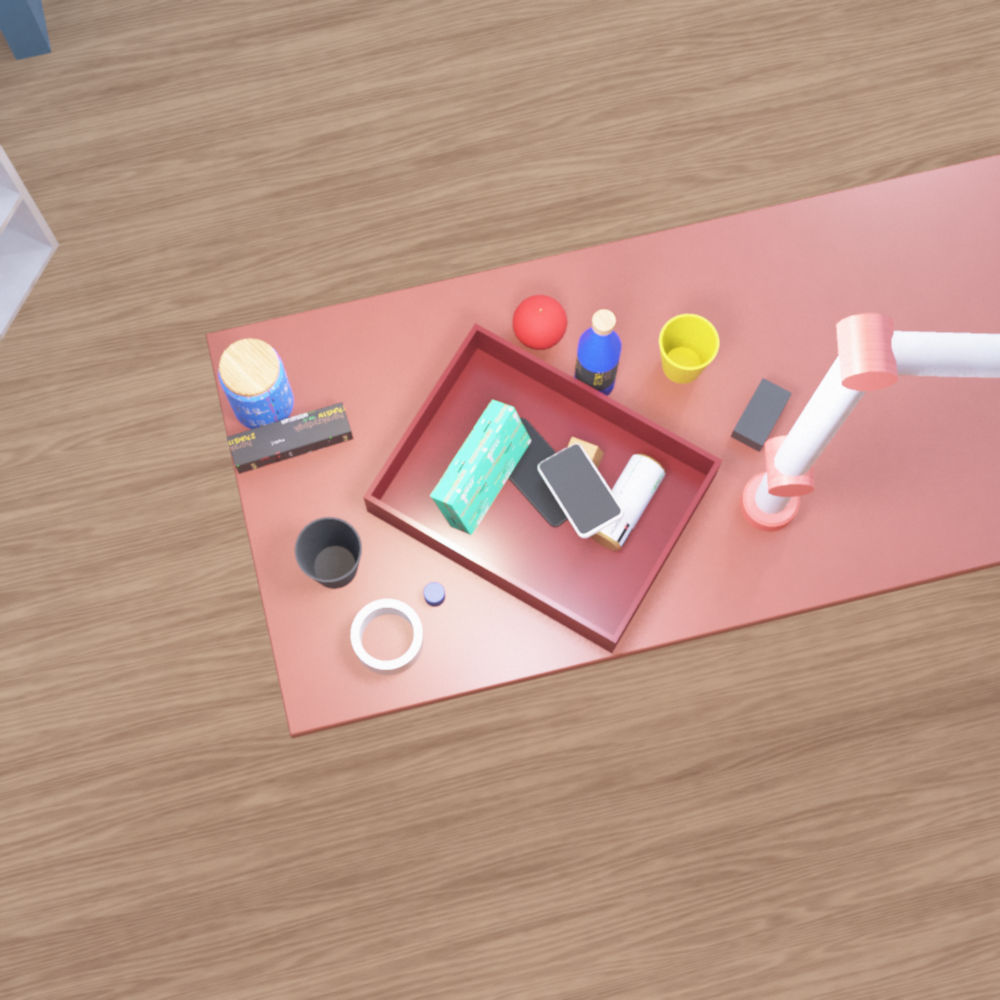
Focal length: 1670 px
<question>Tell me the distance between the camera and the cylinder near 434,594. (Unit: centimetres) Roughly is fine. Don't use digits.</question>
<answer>Two hundred thirty-one centimetres</answer>
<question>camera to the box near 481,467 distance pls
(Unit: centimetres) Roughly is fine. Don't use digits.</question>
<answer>Two hundred twenty-nine centimetres</answer>
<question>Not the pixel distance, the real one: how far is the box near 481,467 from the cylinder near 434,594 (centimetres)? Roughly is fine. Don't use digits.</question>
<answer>Nineteen centimetres</answer>
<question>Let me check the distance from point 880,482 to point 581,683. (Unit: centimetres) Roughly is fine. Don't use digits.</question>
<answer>One hundred centimetres</answer>
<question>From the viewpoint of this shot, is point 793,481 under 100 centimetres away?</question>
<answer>No</answer>
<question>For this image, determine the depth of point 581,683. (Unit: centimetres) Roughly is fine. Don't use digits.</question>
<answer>Three hundred twenty-three centimetres</answer>
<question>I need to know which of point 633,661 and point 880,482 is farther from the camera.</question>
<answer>Point 633,661</answer>
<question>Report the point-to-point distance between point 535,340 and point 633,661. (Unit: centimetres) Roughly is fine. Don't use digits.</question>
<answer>One hundred three centimetres</answer>
